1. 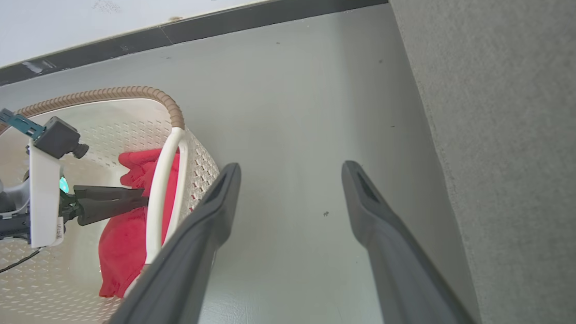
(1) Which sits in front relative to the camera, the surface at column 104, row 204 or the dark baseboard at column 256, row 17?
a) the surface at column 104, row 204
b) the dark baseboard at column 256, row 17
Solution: a)
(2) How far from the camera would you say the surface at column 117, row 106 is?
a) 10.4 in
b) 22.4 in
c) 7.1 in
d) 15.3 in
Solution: a)
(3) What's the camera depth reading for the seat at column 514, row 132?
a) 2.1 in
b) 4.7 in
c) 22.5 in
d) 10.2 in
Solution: b)
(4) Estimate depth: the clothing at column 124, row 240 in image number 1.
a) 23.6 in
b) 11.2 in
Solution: b)
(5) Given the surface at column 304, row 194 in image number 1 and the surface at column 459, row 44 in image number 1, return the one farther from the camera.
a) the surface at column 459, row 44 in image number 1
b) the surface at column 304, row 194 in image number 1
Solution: b)
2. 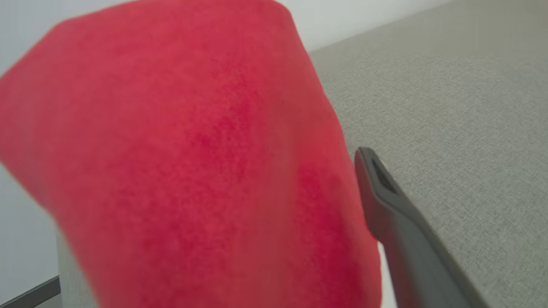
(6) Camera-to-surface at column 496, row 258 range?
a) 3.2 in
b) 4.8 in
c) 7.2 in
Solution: c)
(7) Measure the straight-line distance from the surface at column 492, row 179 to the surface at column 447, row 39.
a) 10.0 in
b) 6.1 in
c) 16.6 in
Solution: a)
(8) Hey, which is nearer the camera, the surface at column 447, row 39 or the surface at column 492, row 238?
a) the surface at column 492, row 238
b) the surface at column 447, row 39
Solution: a)
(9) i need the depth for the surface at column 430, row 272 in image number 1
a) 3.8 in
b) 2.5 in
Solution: b)
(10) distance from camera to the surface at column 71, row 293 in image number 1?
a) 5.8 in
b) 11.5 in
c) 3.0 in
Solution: b)
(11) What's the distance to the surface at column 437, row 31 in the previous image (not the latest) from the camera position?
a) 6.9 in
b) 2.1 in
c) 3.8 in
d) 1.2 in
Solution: a)
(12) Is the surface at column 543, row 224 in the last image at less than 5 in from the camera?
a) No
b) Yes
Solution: a)
